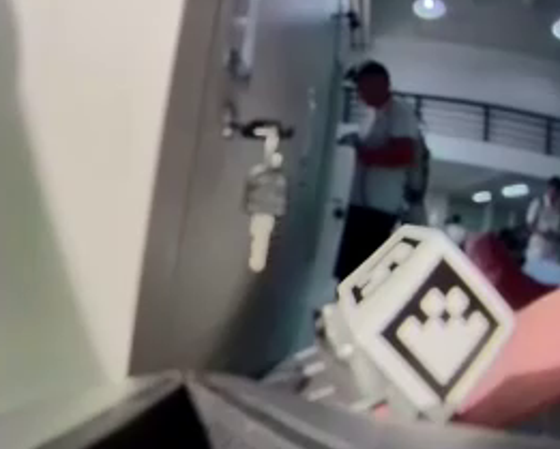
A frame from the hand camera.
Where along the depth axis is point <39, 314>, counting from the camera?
12.9 cm
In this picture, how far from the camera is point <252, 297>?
30.9 cm
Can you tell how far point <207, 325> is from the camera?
20.3 cm
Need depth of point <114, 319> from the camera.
12.0 cm
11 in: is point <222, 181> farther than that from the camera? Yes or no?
no
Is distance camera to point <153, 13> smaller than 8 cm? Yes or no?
no
